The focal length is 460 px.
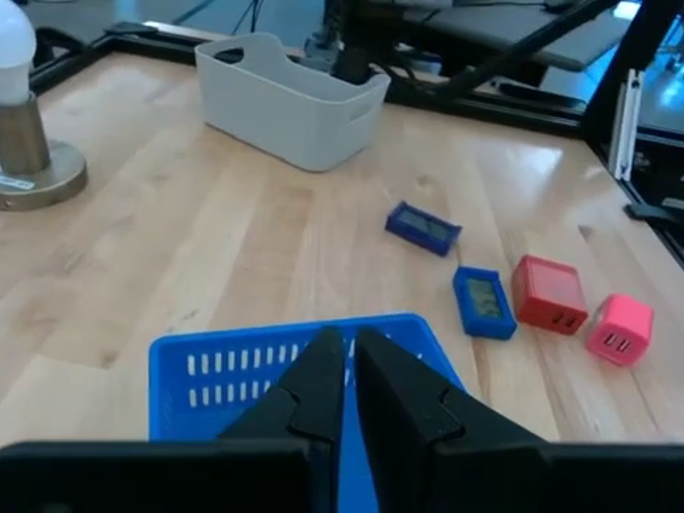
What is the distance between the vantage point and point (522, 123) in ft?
2.38

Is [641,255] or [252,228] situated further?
[641,255]

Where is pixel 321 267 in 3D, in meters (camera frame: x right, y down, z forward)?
(-0.018, 0.009, 0.383)

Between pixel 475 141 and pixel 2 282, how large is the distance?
574 millimetres

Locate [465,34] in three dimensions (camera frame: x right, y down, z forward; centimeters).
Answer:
(22.9, -41.5, 88.7)

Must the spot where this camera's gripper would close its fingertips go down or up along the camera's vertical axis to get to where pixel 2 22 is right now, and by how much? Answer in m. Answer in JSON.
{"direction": "up", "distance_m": 0.188}

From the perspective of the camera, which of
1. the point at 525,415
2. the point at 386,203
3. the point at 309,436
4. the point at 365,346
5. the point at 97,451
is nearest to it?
the point at 97,451

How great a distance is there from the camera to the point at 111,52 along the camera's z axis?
26.57 inches

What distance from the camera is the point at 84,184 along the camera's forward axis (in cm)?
40.6

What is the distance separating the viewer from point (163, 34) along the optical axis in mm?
722

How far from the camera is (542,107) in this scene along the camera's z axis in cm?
76.0

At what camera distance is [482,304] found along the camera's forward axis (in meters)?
0.36

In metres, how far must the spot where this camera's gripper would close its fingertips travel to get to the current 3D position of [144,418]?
0.19

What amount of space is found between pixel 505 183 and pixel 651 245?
163 mm

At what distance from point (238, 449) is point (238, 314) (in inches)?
11.78

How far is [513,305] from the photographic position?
38.9cm

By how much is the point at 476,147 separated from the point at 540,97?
0.27 metres

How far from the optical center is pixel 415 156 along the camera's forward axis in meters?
0.58

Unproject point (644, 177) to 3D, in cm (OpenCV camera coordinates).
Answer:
(47.2, -12.4, 76.0)

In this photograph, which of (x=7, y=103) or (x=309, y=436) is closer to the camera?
(x=309, y=436)

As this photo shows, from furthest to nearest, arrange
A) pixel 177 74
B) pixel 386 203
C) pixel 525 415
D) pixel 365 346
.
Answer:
pixel 177 74, pixel 386 203, pixel 525 415, pixel 365 346

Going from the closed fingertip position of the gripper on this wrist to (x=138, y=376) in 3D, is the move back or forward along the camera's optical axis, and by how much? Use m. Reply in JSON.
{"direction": "forward", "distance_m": 0.160}

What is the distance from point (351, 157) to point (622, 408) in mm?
361

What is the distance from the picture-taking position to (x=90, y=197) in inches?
15.60

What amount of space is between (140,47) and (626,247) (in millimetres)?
705

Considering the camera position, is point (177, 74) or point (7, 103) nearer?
point (7, 103)

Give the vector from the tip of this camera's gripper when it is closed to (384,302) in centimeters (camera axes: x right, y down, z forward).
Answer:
(3.1, 1.6, 25.5)
